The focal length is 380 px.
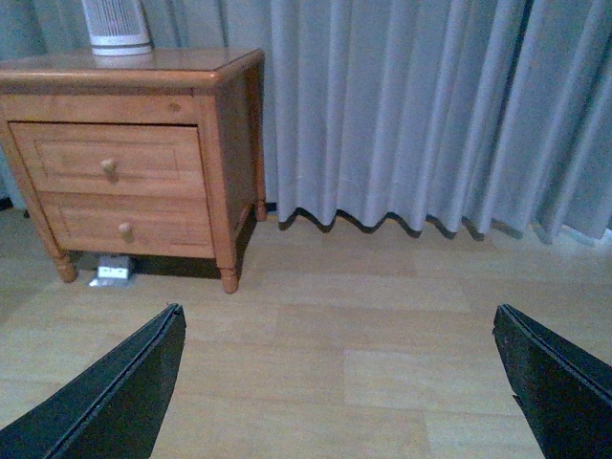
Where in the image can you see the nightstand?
(135, 72)

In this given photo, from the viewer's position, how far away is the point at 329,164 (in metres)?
1.009

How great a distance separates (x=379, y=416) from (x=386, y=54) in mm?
759

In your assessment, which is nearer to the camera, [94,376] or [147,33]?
[94,376]

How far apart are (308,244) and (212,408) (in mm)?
568

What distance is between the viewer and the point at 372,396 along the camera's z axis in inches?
26.92

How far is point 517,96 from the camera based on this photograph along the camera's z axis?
0.818 meters

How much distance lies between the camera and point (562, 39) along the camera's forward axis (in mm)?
807

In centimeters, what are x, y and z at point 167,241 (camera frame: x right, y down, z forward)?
(-29.8, 1.6, 81.8)

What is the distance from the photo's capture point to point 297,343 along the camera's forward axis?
792mm

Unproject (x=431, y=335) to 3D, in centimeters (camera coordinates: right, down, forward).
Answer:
(26.9, 21.7, 81.4)

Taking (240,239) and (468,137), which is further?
(240,239)

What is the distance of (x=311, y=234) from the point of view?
1.175 m

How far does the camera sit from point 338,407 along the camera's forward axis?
66.3 centimetres

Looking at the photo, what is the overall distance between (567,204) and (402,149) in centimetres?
42.9

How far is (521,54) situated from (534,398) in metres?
0.909

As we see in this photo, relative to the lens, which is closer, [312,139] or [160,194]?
[160,194]

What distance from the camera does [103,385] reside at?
70 millimetres
